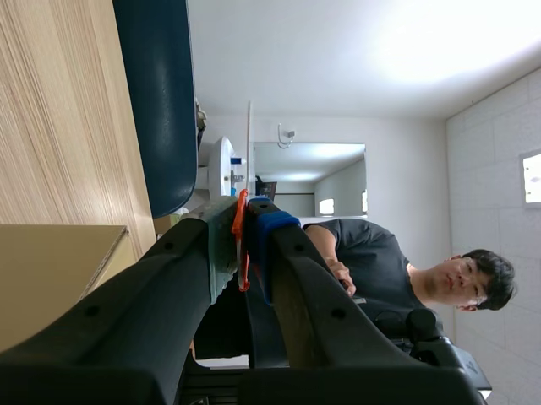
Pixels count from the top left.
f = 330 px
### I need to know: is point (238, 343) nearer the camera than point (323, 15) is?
yes

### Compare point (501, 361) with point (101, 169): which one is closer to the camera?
point (101, 169)

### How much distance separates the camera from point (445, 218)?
about 2.71 m

